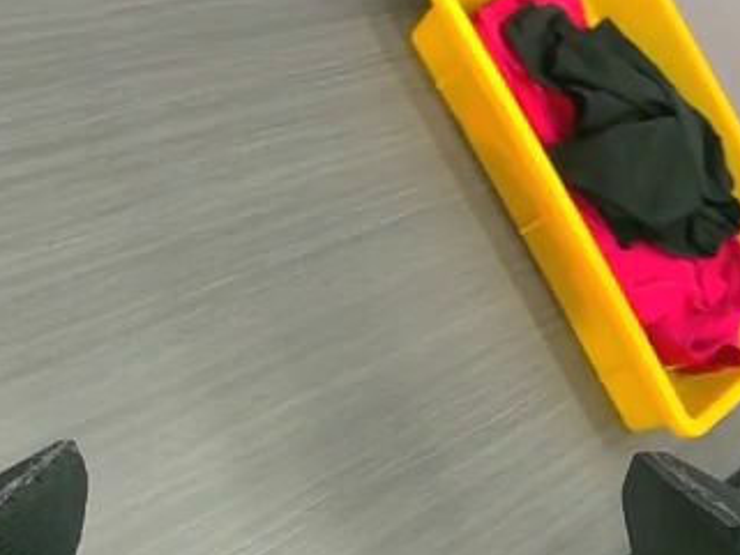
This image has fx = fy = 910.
the yellow tray located at <531, 219> distance from viewpoint ... 66.3 centimeters
point <423, 111> camera depth ... 67.7 centimeters
3D dist point <58, 58> to point <56, 401> ... 20.8 centimeters
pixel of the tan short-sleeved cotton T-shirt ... Not in the image
